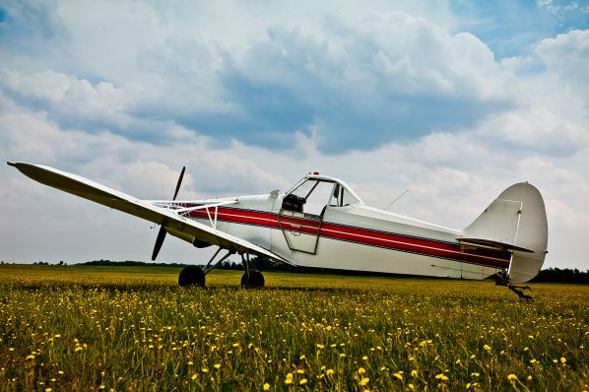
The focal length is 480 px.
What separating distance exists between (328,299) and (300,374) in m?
5.68

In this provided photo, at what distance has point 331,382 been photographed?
3322 mm

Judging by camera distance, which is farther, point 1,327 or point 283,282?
point 283,282

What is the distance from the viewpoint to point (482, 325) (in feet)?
19.8

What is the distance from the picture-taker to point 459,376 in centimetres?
371

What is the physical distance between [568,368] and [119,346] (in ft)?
12.8

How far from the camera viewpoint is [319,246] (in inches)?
487

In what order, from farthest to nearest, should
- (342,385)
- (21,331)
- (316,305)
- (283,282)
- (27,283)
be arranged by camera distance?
(283,282)
(27,283)
(316,305)
(21,331)
(342,385)

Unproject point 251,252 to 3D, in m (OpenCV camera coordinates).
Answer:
(-1.17, 1.55, 12.94)

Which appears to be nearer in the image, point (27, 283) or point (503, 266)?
point (503, 266)

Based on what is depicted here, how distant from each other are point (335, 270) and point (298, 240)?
1.26 meters

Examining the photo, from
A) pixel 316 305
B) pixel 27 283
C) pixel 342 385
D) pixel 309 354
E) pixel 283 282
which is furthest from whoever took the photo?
pixel 283 282

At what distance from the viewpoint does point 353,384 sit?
320cm

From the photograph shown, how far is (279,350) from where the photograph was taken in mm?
4363

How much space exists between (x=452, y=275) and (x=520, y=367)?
7.75 metres

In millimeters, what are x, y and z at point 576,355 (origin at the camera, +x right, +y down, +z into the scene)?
(2622, 1479, 4443)

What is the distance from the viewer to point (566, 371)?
3762 mm

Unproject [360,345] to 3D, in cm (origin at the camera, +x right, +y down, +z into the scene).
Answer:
(63, 142, 452)

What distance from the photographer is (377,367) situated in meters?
3.78

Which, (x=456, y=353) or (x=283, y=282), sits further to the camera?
(x=283, y=282)

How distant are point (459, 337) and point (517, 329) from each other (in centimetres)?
139

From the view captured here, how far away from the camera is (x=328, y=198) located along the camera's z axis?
12.5 m

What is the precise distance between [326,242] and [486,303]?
4032 mm
